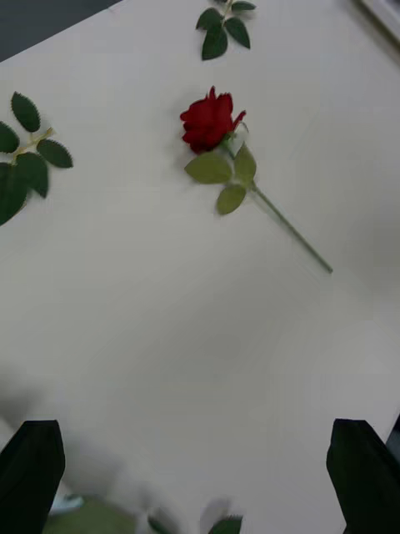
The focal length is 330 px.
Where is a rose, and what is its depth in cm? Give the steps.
Pixel: (210, 119)
Edge pixels: (185, 141), (232, 101)
Apparent span = sqrt((232 - 185)**2 + (141 - 101)**2) = 62 px
True span ~ 8.3 cm
Distance from the camera = focal length * true span / apparent span = 330 * 8.3 / 62 = 44.2 cm
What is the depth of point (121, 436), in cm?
35.6
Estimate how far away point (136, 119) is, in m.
0.450
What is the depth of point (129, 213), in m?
0.416
